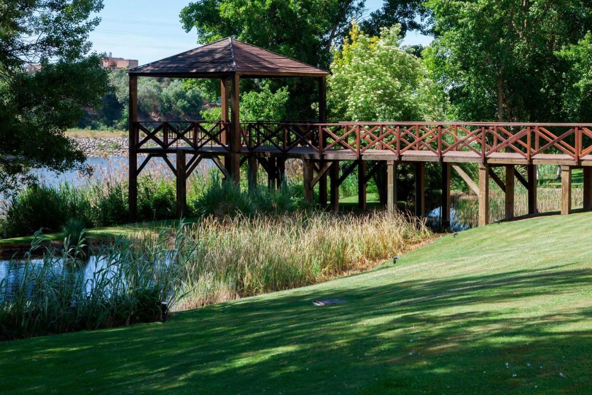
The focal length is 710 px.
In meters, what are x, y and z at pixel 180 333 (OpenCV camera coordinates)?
(-1.36, 1.61, 8.38)

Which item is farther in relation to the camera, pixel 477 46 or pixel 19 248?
pixel 477 46

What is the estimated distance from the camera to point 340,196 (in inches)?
1201

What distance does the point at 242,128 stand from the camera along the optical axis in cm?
2602

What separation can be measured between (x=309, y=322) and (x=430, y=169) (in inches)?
761

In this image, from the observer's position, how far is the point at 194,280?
12.4 metres

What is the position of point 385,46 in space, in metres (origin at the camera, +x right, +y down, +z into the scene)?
(3.53, -5.92, 27.84)

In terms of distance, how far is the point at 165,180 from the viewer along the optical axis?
2492 centimetres

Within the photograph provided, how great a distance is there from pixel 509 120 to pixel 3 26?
22.6 m

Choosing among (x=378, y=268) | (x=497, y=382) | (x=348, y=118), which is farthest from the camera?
(x=348, y=118)

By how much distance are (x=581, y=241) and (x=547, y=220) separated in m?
4.64

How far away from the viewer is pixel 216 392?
567 centimetres

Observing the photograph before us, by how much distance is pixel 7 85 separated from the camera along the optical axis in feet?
63.4

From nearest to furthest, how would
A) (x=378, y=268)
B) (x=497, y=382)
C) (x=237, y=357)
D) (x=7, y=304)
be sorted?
(x=497, y=382) → (x=237, y=357) → (x=7, y=304) → (x=378, y=268)

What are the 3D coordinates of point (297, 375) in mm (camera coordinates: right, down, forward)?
(9, 1458, 5824)

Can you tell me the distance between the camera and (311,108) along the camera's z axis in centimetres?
3312

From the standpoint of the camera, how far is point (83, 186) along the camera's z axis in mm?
23188

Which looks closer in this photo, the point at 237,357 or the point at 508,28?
the point at 237,357

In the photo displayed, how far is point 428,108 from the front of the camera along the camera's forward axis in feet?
87.4

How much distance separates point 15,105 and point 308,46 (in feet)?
54.6

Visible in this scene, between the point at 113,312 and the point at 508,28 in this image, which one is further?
the point at 508,28

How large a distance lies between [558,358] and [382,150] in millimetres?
15778

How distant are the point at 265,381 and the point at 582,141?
97.1 ft
